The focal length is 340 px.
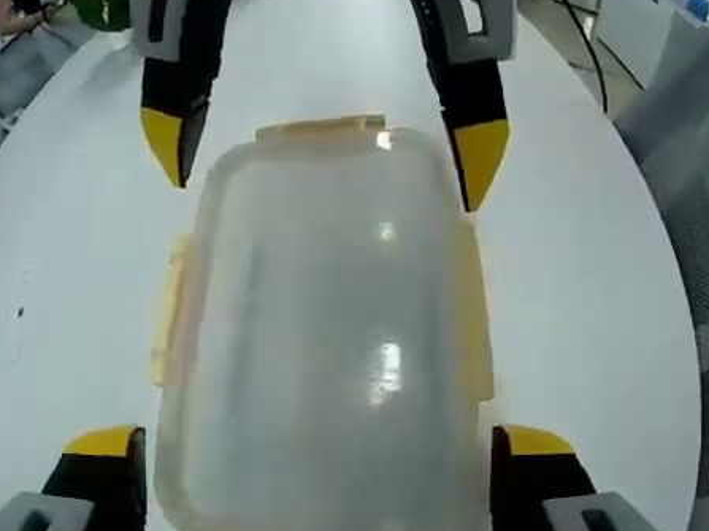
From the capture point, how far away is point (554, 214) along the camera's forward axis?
19.4 cm

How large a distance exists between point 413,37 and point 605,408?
381 millimetres

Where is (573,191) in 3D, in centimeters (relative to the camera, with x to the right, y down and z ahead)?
(15.8, -5.4, 20.1)

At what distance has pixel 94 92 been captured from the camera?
0.400 m

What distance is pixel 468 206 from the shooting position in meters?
0.137

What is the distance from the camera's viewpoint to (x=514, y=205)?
0.200 meters

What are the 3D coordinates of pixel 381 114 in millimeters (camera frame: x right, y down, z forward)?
(22, -119, 247)

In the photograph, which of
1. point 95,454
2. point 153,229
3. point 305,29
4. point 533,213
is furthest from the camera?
point 305,29

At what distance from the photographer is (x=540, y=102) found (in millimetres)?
245

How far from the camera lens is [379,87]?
26.6cm

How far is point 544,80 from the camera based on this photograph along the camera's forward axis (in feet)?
0.856

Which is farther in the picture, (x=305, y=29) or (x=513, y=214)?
(x=305, y=29)

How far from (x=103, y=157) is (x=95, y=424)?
287 mm

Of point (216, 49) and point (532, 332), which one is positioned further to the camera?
point (532, 332)

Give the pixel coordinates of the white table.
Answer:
[40, 287]

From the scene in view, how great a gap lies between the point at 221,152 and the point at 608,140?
0.339 m

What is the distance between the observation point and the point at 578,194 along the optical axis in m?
0.200

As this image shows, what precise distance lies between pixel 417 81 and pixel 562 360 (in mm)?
249
